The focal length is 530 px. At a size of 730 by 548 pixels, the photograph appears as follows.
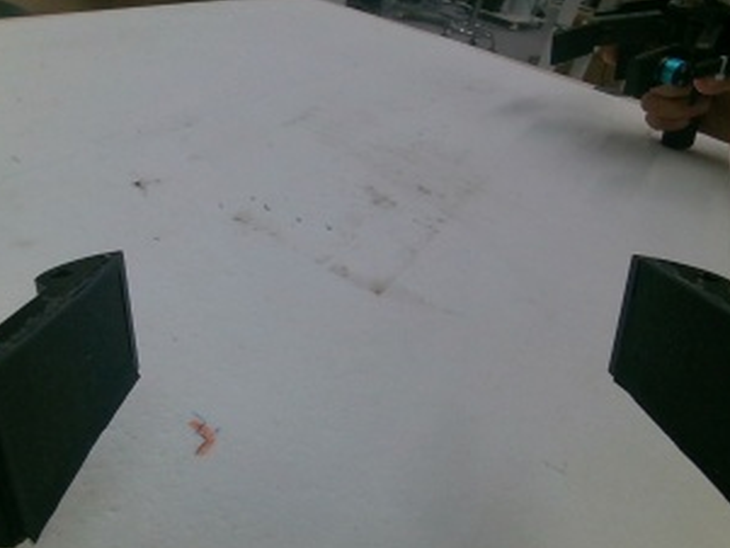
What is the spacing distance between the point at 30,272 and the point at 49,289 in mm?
121

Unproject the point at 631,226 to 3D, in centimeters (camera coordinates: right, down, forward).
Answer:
(15.4, -2.7, 31.7)

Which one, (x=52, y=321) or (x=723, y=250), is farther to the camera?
(x=723, y=250)

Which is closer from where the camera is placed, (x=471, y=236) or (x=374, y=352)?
(x=374, y=352)

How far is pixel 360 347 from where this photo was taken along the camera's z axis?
0.18m

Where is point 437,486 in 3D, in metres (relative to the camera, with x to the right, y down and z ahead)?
(0.020, 0.058, 0.146)

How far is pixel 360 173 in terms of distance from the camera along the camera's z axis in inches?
11.47

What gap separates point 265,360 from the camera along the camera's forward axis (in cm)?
16.7

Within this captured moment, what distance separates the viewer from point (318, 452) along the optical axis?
145 millimetres

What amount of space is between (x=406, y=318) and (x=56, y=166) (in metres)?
0.17

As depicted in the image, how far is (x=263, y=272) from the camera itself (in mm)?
203

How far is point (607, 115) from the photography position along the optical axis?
0.51 m

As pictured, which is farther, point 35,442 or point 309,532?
point 309,532

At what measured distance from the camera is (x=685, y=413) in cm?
8.6

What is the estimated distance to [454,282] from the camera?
227mm

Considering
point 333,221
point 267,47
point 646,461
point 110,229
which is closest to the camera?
point 646,461

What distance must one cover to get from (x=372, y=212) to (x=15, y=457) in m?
0.21

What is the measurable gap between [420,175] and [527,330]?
12.7cm

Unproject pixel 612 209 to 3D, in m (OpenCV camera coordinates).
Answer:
(0.149, -0.039, 0.330)

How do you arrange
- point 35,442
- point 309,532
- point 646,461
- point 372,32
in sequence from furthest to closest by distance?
1. point 372,32
2. point 646,461
3. point 309,532
4. point 35,442

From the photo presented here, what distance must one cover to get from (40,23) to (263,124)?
0.22 m

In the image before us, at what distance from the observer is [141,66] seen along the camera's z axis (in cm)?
35.5

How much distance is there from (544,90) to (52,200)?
1.567 ft
